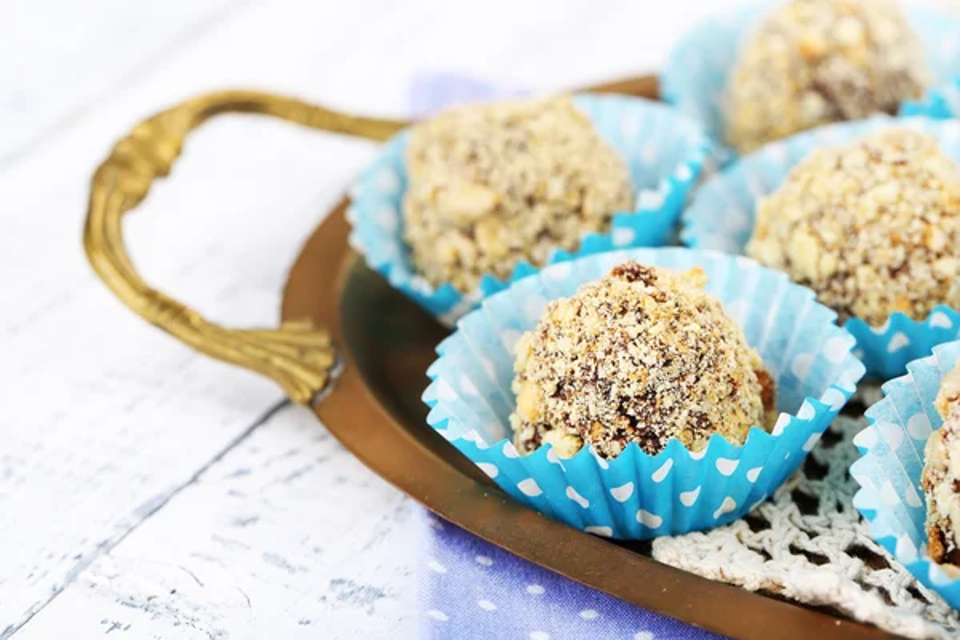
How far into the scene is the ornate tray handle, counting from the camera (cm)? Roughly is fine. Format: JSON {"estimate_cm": 31}
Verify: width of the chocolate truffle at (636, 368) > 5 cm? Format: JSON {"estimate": false}
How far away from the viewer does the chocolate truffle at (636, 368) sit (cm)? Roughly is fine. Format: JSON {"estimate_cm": 25}
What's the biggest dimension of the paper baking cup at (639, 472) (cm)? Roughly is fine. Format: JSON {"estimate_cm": 6}
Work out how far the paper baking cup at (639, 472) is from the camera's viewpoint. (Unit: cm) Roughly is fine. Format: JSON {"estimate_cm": 25}
